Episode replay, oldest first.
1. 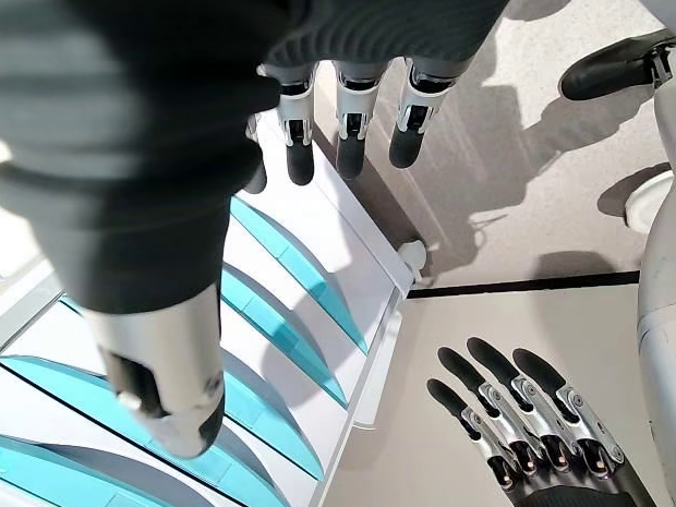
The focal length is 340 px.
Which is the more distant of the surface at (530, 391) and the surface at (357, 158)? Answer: surface at (530, 391)
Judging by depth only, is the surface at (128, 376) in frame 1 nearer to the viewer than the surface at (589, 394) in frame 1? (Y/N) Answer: Y
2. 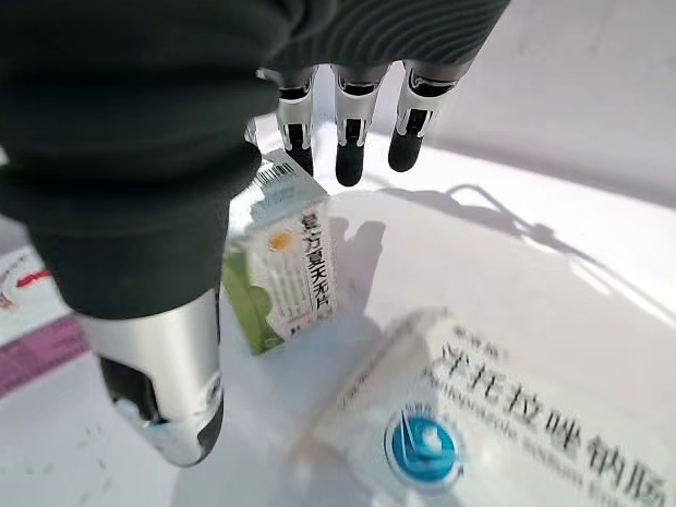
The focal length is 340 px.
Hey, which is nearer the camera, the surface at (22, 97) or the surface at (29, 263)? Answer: surface at (22, 97)
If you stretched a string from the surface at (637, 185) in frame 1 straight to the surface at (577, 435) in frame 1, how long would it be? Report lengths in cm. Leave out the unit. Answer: 70.2
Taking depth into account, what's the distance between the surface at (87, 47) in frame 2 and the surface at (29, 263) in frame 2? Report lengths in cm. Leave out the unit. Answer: 17.5
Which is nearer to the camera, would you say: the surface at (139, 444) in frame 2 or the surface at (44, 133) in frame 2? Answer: surface at (44, 133) in frame 2
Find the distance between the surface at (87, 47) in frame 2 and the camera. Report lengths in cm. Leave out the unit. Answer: 3.9
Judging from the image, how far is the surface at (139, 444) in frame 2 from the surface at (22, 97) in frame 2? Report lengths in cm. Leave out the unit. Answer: 12.5
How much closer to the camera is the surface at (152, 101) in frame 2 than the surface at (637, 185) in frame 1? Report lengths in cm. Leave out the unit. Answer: 63.2
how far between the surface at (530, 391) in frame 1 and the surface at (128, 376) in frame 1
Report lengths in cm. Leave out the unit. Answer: 22.0
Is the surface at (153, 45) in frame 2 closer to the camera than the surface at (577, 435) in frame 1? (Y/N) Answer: Y
